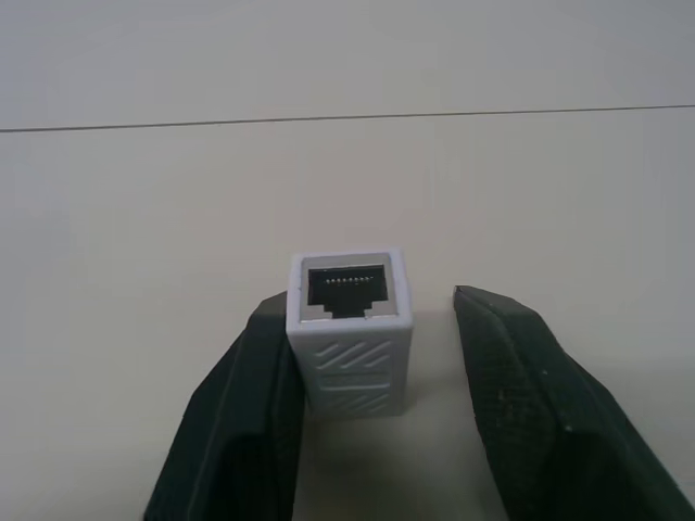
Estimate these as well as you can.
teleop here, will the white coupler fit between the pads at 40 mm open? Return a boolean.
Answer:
true
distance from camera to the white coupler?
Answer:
72 mm
